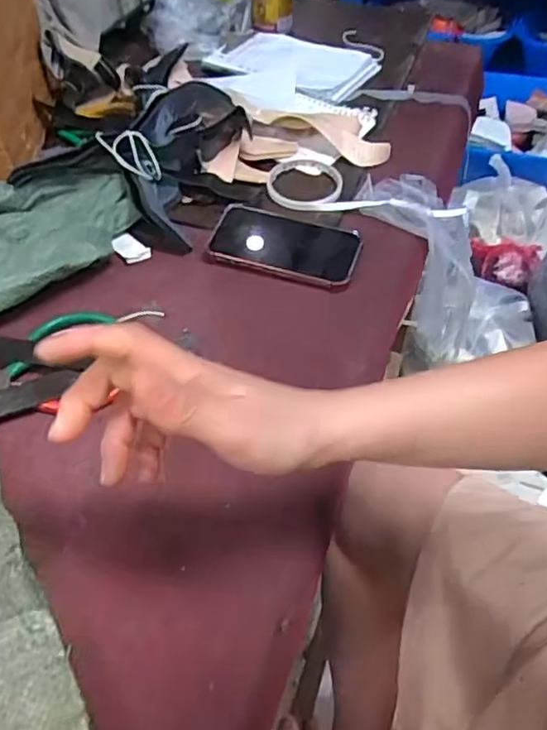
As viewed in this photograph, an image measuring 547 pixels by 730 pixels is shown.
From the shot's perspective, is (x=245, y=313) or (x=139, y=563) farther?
(x=245, y=313)

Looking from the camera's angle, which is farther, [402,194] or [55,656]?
[402,194]

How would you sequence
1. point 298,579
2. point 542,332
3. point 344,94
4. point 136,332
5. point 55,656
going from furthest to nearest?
1. point 542,332
2. point 344,94
3. point 298,579
4. point 55,656
5. point 136,332

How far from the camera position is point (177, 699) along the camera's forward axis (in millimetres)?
377

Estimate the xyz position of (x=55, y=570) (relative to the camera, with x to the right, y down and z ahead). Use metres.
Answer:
(-0.148, 0.139, 0.426)

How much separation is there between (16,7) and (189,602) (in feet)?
2.26

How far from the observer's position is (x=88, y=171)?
0.68 meters

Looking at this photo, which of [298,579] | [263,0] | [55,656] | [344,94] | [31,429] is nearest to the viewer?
[55,656]

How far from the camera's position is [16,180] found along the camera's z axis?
64.3cm

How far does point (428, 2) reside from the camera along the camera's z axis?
2.22 meters

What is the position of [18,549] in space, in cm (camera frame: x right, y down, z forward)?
(-16.8, 12.1, 41.2)

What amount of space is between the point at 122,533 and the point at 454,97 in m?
0.74

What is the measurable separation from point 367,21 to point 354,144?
0.46 meters

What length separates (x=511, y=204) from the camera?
63.50 inches

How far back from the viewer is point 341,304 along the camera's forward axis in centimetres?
59.6

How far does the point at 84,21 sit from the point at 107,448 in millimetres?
685

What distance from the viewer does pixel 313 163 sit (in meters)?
0.72

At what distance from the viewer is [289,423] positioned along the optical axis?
0.30m

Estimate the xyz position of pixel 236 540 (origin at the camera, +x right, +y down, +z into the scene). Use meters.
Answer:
(-0.026, 0.123, 0.436)

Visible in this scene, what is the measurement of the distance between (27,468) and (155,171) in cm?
35.9

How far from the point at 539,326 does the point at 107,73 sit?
1009 millimetres

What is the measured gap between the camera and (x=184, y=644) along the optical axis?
1.295 ft

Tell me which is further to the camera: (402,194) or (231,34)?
(231,34)
